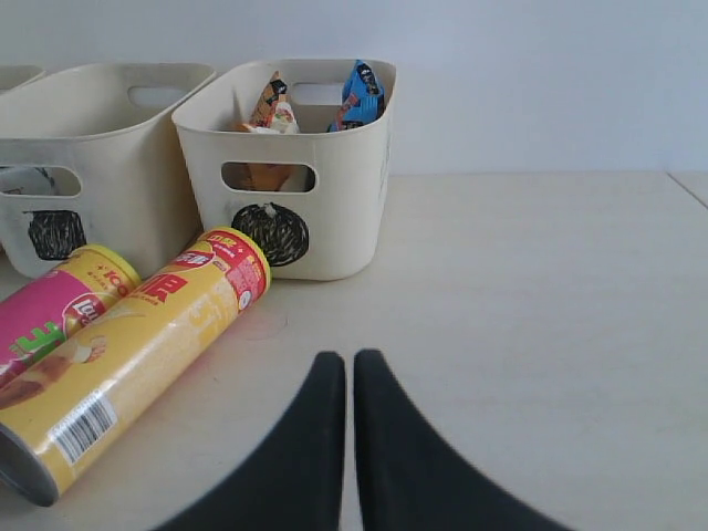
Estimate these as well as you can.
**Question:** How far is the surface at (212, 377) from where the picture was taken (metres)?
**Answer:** 0.395

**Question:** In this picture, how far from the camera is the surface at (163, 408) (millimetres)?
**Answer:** 372

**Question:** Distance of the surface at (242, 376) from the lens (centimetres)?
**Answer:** 39.5

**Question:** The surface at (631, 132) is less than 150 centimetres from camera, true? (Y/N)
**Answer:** Y

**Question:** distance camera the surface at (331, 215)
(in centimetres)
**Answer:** 44.9

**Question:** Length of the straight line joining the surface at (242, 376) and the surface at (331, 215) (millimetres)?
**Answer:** 145

